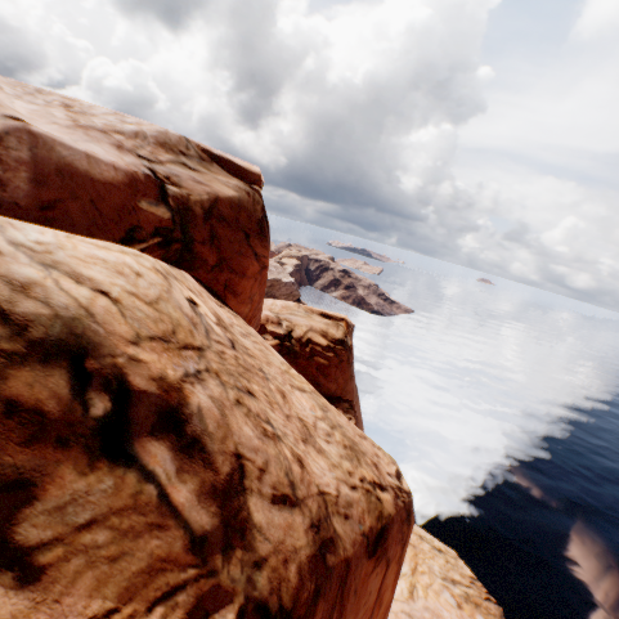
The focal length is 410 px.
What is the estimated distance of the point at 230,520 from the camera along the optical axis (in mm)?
4367

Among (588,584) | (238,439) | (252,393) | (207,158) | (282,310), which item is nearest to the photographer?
(238,439)

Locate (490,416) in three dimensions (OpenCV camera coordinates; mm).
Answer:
(32058, 19197, 74793)

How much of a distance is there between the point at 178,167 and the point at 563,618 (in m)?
46.3

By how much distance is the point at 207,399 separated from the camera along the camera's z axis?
5.13 m

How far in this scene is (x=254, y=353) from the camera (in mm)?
8578

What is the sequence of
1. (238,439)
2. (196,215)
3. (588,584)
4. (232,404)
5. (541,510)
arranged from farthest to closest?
(541,510)
(588,584)
(196,215)
(232,404)
(238,439)

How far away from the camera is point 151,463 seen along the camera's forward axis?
3882 millimetres

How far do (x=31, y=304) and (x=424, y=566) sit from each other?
16.7 meters

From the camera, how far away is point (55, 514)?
3012 millimetres

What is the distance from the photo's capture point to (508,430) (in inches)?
2795

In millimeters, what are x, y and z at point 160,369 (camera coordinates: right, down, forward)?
(-1733, 704, 4630)

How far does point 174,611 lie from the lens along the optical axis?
338cm

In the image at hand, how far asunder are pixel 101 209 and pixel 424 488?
161 ft

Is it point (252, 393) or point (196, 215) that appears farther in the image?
point (196, 215)

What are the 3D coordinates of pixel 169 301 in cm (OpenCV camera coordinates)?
(-224, -11, 641)

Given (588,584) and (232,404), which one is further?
(588,584)

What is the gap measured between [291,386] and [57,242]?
5352mm

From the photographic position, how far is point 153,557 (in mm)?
3467

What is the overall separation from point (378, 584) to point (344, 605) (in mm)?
2168

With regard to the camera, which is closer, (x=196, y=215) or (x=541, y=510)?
(x=196, y=215)

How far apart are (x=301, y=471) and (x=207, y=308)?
379 cm

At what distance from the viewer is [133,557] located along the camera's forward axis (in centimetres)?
332
